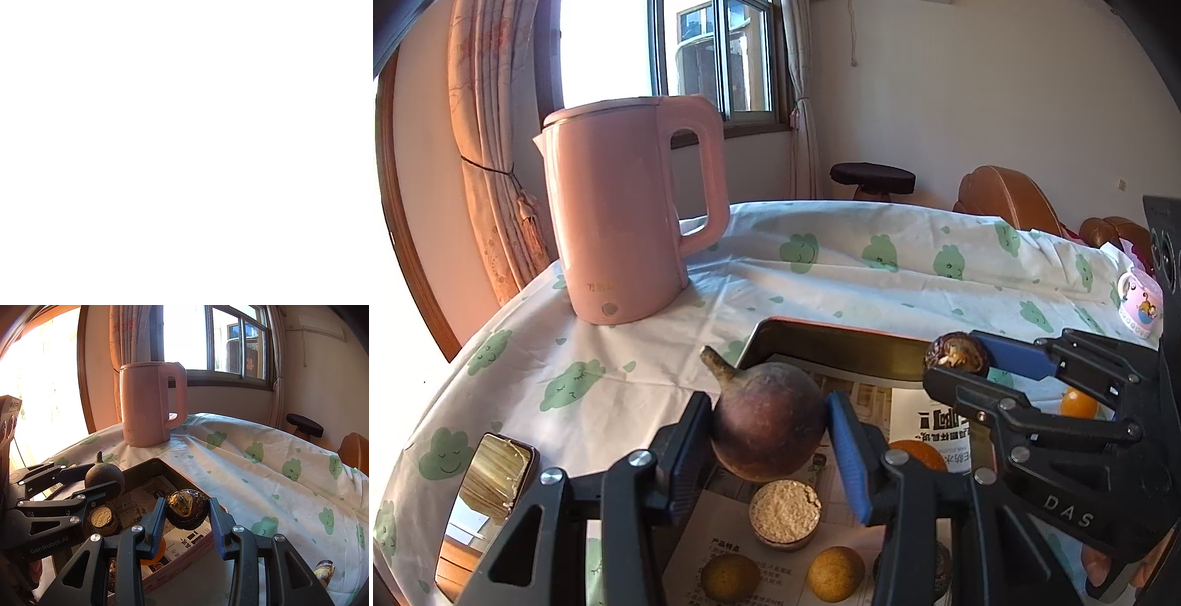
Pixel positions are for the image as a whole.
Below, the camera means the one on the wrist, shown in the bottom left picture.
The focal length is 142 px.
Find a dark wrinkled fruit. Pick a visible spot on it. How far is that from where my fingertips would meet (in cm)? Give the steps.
Where the fingertips would meet: pixel (187, 503), depth ≈ 12.9 cm
Dark wrinkled fruit: pixel (186, 511), depth ≈ 10.6 cm
Ahead = object depth − fingertip depth = 10.6 − 12.9 = -2.3 cm
Right of the fingertips ≈ 0.0 cm
Down from the fingertips ≈ -0.1 cm
Straight-line distance = √(ahead² + right² + down²) = √((-2.3)² + 0.0² + (-0.1)²) = 2.3 cm
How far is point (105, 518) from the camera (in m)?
0.142
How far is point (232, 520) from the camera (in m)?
0.086
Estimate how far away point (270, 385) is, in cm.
161.5
